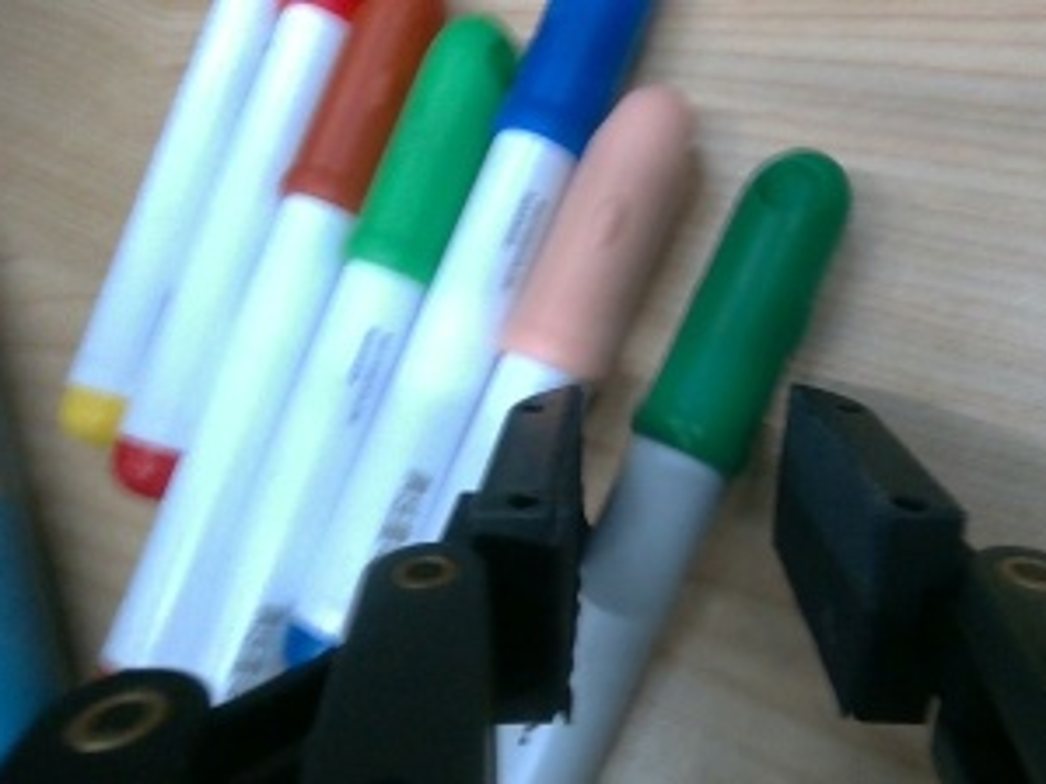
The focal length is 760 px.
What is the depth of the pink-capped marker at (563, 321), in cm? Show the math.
Physical size ≈ 1.6 cm
Opposite edges: (519, 302), (618, 345)
Size in pixels = sqrt((618 - 519)^2 + (345 - 302)^2) = 108 px
Distance from the camera = focal length * physical size / size in pixels = 760 * 1.6 / 108 = 11.3 cm
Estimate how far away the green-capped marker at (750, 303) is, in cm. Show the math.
Physical size ≈ 1.5 cm
Opposite edges: (704, 281), (802, 328)
Size in pixels = sqrt((802 - 704)^2 + (328 - 281)^2) = 109 px
Distance from the camera = focal length * physical size / size in pixels = 760 * 1.5 / 109 = 10.5 cm
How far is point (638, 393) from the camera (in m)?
0.121
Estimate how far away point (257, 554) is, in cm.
11.8
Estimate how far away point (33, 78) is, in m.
0.172
